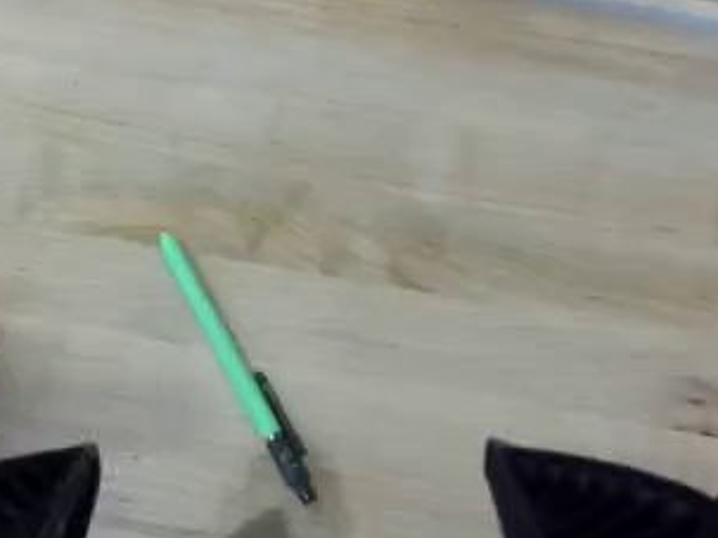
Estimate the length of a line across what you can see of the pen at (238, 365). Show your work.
True size: about 14.5 cm
Edge pixels: (168, 233), (312, 502)
Apparent size = sqrt((312 - 168)^2 + (502 - 233)^2) = 305 px
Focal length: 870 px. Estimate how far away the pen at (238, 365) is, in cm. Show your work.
Depth = focal length * true size / apparent size = 870 * 14.5 / 305 = 41.4 cm
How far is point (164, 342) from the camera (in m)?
0.410
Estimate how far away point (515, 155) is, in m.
0.423
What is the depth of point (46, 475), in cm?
16.6
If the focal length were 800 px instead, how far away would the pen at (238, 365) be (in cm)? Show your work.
Depth = focal length * true size / apparent size = 800 * 14.5 / 305 = 38.0 cm
